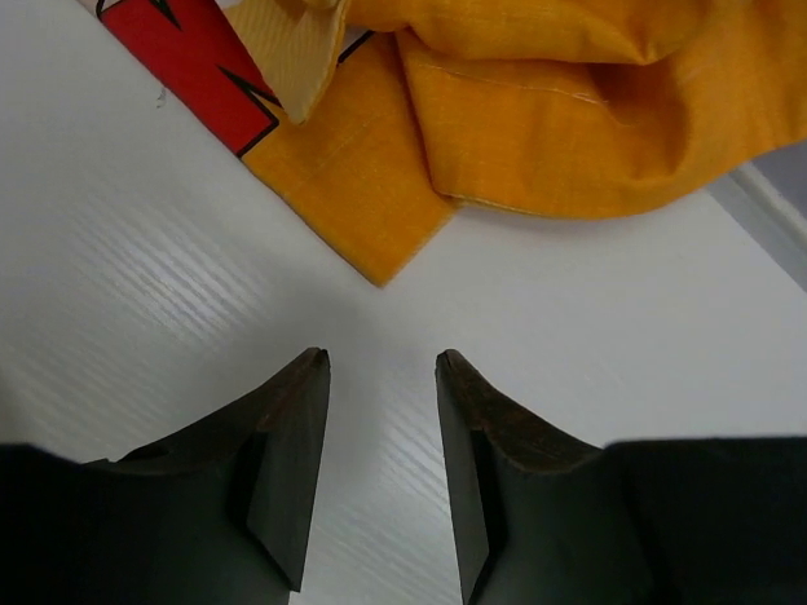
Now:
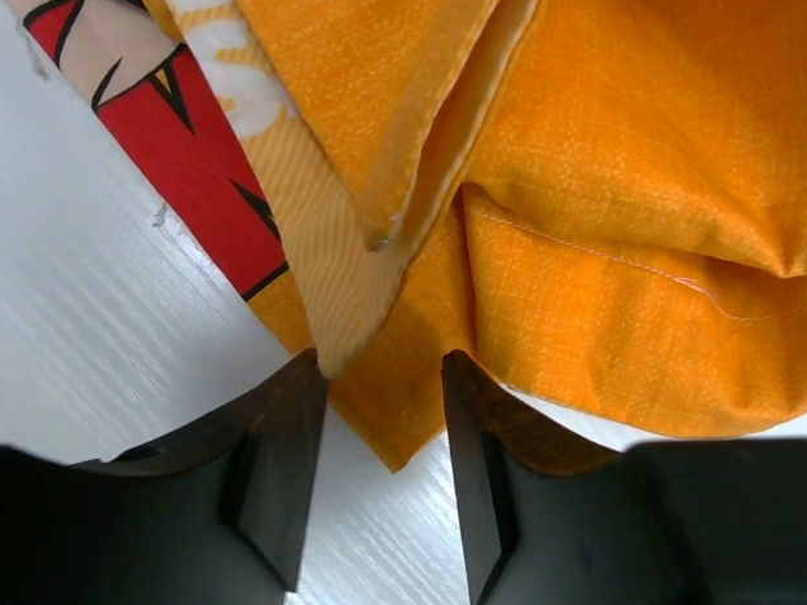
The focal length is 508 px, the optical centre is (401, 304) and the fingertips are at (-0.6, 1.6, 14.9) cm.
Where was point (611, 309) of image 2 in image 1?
[528, 126]
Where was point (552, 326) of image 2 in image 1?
[485, 143]
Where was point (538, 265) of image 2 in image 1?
[467, 98]
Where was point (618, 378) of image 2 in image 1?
[543, 177]
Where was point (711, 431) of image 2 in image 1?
[623, 207]
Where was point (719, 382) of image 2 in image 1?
[617, 162]
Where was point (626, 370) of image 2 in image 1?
[548, 169]
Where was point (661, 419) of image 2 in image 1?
[581, 203]
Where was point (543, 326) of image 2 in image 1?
[478, 143]
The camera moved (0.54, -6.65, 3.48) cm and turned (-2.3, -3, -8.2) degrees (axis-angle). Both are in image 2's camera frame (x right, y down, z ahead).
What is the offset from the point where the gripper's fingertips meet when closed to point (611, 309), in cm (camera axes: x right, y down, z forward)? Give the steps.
Match in image 1: (528, 126)
Lens distortion: small
Corrected for the turn = (528, 126) rotated by (2.3, 3, 8.2) degrees = (585, 122)
Shift in y = 122 − 309 = -187 px
Pixels from centre = 122 − 304 = -182 px
Depth = (focal length × move down − pixels from centre × move ahead) ÷ shift = (508 × (-6.65) − (-182) × 3.48) ÷ (-187) = (-3378.2 − (-633.36)) ÷ (-187) = -2744.84 ÷ (-187) = 14.7 cm
Right of the camera = (x − centre x) × depth ÷ focal length = (611 − 401) × 14.7 ÷ 508 = 6.1 cm
Down from the camera = (y − centre y) × depth ÷ focal length = (309 − 304) × 14.7 ÷ 508 = 0.1 cm
From the fingertips = (right, down, depth) − fingertips = (6.1, 0.1, 14.7) − (-0.6, 1.6, 14.9) = (6.7, -1.5, -0.2) cm
Is that point where the fingertips would close? no
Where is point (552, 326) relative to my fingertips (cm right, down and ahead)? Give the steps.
Match in image 1: (485, 143)
Lens distortion: small
Corrected for the turn = (485, 143) rotated by (2.3, 3, 8.2) degrees = (538, 134)
Shift in y = 134 − 326 = -192 px
Pixels from centre = 134 − 304 = -170 px
Depth = (focal length × move down − pixels from centre × move ahead) ÷ shift = (508 × (-6.65) − (-170) × 3.48) ÷ (-192) = (-3378.2 − (-591.6)) ÷ (-192) = -2786.6 ÷ (-192) = 14.5 cm
Right of the camera = (x − centre x) × depth ÷ focal length = (552 − 401) × 14.5 ÷ 508 = 4.3 cm
Down from the camera = (y − centre y) × depth ÷ focal length = (326 − 304) × 14.5 ÷ 508 = 0.6 cm
From the fingertips = (right, down, depth) − fingertips = (4.3, 0.6, 14.5) − (-0.6, 1.6, 14.9) = (4.9, -1.0, -0.4) cm
Is that point where the fingertips would close? maybe
